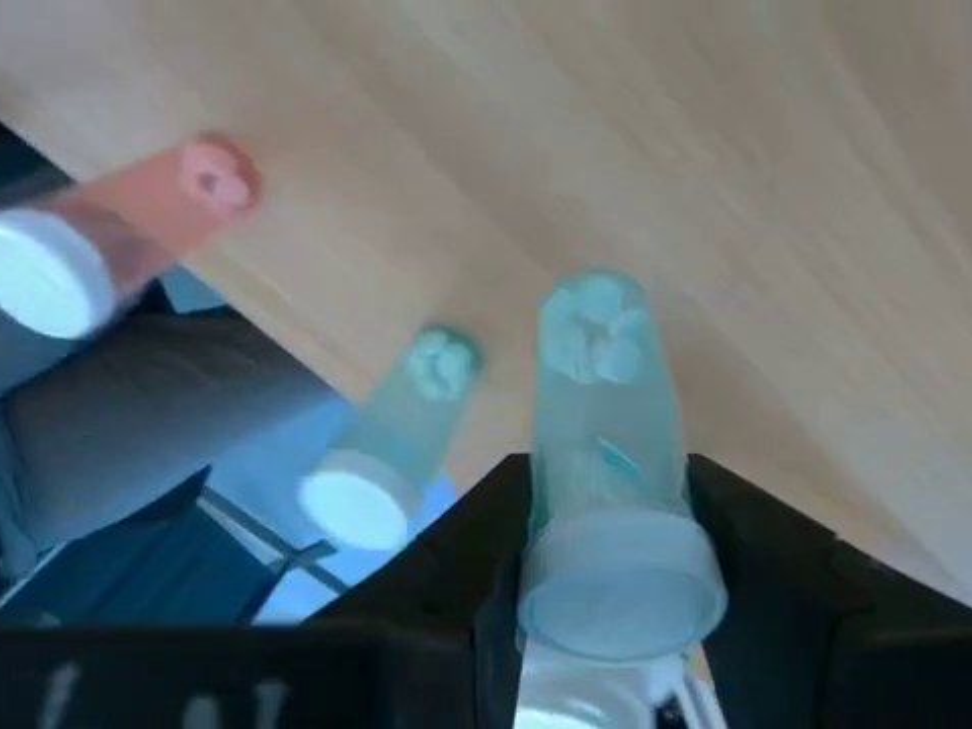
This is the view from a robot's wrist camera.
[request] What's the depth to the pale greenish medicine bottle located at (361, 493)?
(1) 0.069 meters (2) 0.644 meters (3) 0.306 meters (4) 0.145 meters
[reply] (4)
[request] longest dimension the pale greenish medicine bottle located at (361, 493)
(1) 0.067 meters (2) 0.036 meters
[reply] (1)
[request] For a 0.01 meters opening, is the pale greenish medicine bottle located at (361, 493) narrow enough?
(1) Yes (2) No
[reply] (2)
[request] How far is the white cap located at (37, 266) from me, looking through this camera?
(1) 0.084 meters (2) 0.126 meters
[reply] (2)
